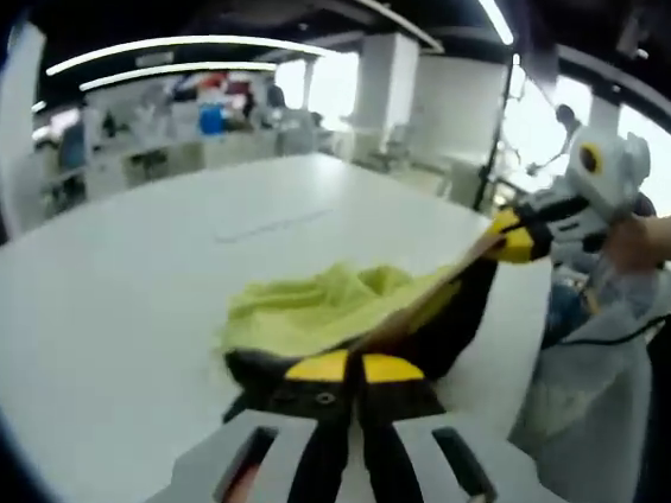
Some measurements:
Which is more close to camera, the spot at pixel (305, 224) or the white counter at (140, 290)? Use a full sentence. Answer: From the camera's viewpoint, the closer of the spot at pixel (305, 224) and the white counter at (140, 290) is the white counter at (140, 290).
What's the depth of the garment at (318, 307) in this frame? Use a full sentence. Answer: The camera sees the garment at (318, 307) at a depth of 0.328 metres.
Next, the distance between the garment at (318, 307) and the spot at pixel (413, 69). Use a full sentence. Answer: The Euclidean distance from the garment at (318, 307) to the spot at pixel (413, 69) measures 5.094 metres.
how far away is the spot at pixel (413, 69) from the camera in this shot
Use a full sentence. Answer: The range from the camera to the spot at pixel (413, 69) is 3.709 metres.
